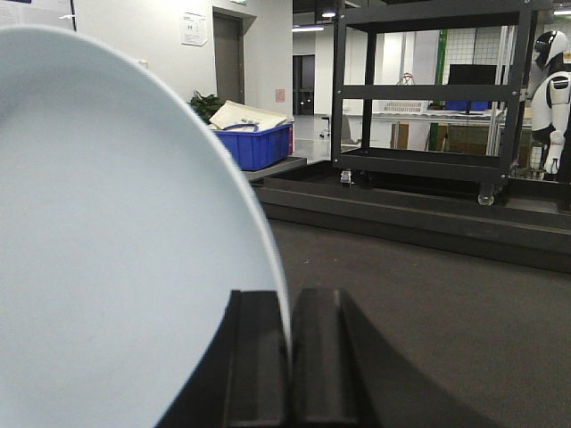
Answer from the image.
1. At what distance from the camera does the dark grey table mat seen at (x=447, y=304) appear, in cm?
The dark grey table mat seen at (x=447, y=304) sits about 73.8 centimetres away.
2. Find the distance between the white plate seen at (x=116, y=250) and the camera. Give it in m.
About 0.157 metres.
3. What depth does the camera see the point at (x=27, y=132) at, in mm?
About 164 millimetres from the camera.
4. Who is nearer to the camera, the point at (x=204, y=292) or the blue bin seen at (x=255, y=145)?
The point at (x=204, y=292) sits closer.
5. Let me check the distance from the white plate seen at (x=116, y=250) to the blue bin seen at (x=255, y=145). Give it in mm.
The distance is about 1732 millimetres.
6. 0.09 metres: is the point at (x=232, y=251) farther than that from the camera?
Yes.
